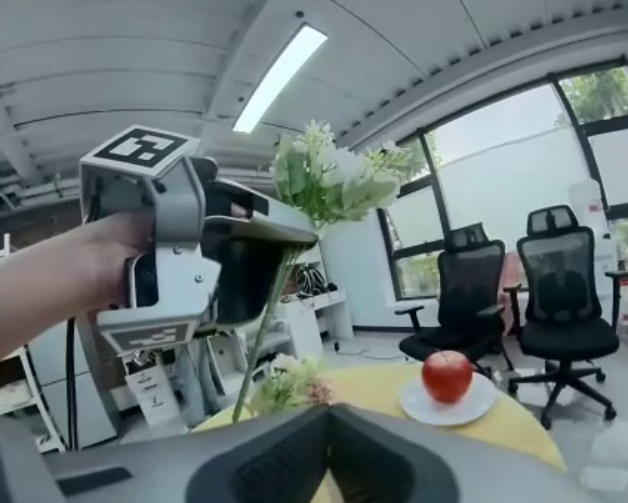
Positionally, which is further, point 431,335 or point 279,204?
point 431,335

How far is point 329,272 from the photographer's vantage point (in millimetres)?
3705

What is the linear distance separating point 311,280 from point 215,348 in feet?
4.797

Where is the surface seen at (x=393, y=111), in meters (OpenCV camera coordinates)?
(0.924, -1.757, 2.542)

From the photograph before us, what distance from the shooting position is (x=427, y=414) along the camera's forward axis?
244mm

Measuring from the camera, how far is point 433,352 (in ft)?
3.240

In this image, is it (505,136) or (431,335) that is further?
(505,136)

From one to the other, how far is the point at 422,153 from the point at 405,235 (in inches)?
44.64

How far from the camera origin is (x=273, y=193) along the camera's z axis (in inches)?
142.98

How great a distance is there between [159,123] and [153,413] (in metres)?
2.927

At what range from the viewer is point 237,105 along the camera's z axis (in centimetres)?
220.1

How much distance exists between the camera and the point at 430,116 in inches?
95.27

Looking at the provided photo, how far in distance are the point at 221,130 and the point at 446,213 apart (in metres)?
2.822

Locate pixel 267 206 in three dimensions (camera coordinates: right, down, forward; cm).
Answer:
(-3.6, -3.6, 17.8)

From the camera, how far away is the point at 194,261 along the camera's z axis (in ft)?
0.414

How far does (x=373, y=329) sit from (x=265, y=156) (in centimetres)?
302.9

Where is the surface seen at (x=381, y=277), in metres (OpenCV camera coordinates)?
(0.937, 0.345, 3.025)

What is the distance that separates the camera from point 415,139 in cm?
276.0

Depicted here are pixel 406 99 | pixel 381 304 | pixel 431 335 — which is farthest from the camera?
pixel 381 304

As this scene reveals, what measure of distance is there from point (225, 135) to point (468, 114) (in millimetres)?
2877

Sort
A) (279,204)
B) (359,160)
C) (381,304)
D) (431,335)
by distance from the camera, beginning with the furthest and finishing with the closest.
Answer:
(381,304)
(431,335)
(359,160)
(279,204)

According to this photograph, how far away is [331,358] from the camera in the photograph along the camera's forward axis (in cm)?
239.4

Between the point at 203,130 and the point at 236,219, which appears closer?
the point at 236,219
